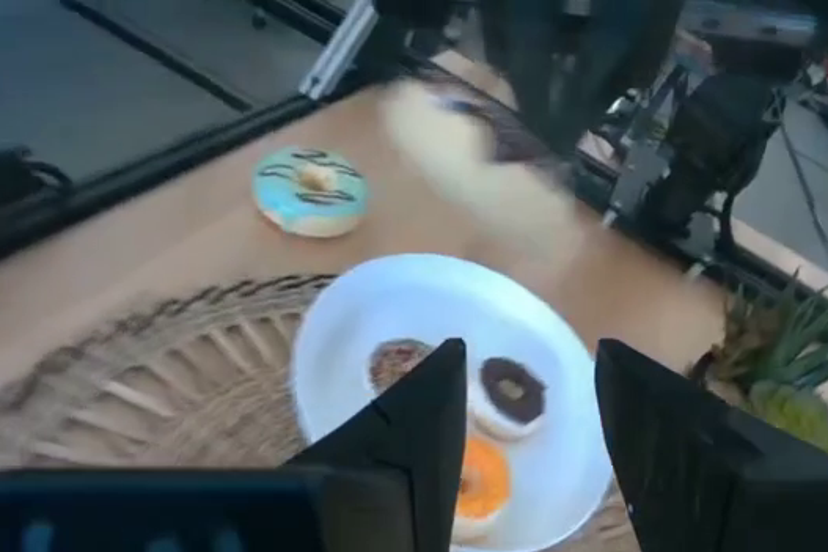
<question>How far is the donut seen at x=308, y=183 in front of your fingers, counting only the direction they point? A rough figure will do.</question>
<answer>27 centimeters.</answer>
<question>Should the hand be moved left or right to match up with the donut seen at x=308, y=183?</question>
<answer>Left.</answer>
